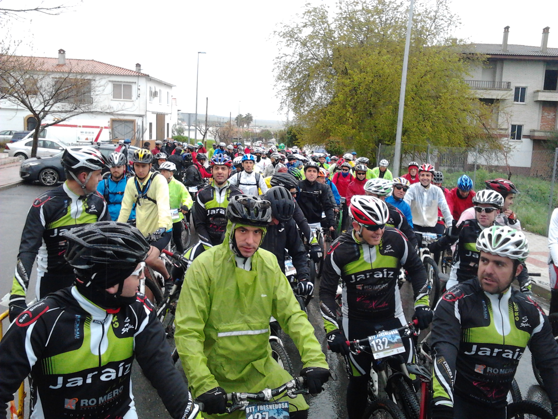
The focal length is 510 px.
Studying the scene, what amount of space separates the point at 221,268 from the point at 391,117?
77.4 feet

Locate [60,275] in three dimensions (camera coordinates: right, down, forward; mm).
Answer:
(-1922, 580, 4500)

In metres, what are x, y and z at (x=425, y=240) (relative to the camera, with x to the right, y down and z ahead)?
(2.63, 0.56, 9.21)

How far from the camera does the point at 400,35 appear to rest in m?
26.7

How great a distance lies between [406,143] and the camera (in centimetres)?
2414

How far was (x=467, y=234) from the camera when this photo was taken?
576 centimetres

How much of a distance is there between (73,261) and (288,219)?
352cm

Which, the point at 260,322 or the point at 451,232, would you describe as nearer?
the point at 260,322

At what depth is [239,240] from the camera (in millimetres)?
3383

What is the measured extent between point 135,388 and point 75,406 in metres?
3.10

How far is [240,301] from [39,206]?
209 cm

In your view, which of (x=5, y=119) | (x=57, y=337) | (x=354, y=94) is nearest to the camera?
(x=57, y=337)

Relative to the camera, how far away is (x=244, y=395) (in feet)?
9.87

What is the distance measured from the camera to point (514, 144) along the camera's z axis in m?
44.4

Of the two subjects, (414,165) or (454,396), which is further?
(414,165)

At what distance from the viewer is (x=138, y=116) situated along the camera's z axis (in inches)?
2227

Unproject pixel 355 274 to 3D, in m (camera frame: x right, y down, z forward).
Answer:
(0.67, 0.56, 4.45)

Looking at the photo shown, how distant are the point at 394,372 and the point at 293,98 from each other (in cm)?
2618

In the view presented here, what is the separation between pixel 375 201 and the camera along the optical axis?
4.38 m

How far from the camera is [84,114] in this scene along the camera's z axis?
5219cm

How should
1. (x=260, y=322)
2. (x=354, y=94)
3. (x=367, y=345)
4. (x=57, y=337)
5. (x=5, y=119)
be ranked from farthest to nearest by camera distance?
(x=5, y=119), (x=354, y=94), (x=367, y=345), (x=260, y=322), (x=57, y=337)

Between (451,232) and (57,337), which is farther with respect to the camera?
(451,232)

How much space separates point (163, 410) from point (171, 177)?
6.13m
